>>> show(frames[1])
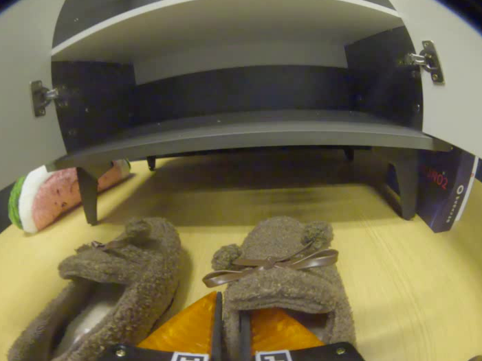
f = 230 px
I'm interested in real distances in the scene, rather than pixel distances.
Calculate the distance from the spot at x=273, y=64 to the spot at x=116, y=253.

0.449 m

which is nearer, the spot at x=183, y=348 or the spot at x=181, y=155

the spot at x=183, y=348

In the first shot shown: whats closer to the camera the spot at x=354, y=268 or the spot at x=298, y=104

the spot at x=354, y=268

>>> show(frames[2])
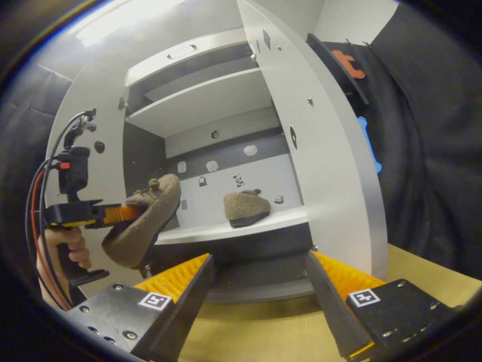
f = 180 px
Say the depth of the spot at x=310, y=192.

0.260 m

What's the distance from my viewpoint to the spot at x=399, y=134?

0.575 m

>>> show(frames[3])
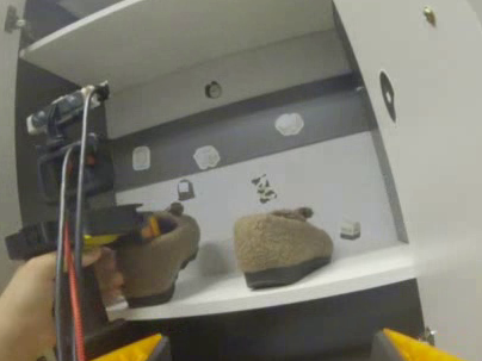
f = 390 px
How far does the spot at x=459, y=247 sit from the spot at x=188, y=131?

0.587 m

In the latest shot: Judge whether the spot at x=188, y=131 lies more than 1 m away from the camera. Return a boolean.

false

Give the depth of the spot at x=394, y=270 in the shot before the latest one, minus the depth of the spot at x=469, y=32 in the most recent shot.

0.239 m

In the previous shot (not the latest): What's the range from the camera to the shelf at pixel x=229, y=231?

0.364 m

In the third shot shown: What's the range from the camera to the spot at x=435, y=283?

0.253 m

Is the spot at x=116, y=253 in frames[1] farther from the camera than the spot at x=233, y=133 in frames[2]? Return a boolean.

false

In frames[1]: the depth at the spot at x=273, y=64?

0.392 m

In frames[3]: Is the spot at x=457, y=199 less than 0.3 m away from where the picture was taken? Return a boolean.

true

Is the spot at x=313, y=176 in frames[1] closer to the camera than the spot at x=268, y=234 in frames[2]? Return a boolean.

true

